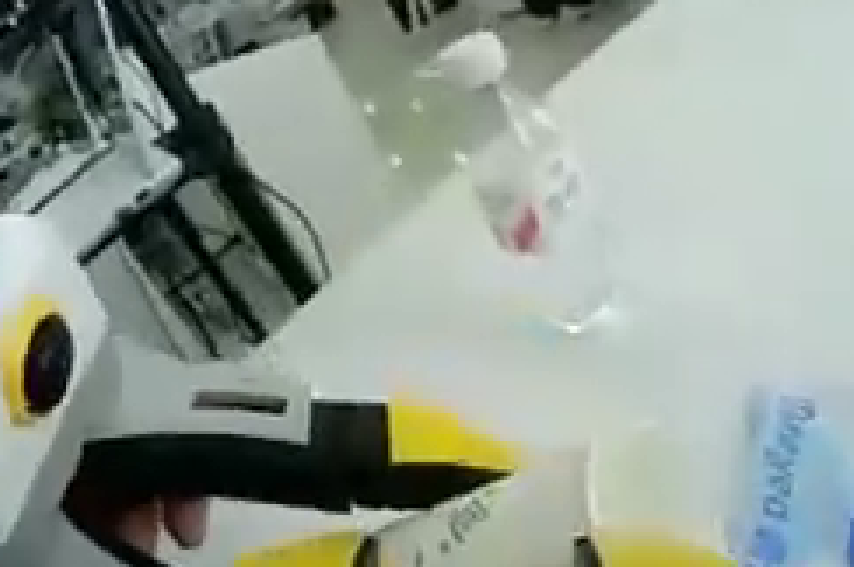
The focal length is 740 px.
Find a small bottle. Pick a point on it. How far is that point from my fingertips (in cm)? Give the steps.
Where the fingertips would meet: at (533, 528), depth ≈ 12.8 cm
Small bottle: at (523, 169), depth ≈ 37.2 cm
Forward = object depth − fingertip depth = 37.2 − 12.8 = 24.4 cm
Right of the fingertips ≈ 1.5 cm
Down from the fingertips ≈ -8.4 cm
Distance = √(forward² + right² + down²) = √(24.4² + 1.5² + (-8.4)²) = 25.8 cm
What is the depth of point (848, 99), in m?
0.500
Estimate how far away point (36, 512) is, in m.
0.131
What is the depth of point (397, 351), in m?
0.492
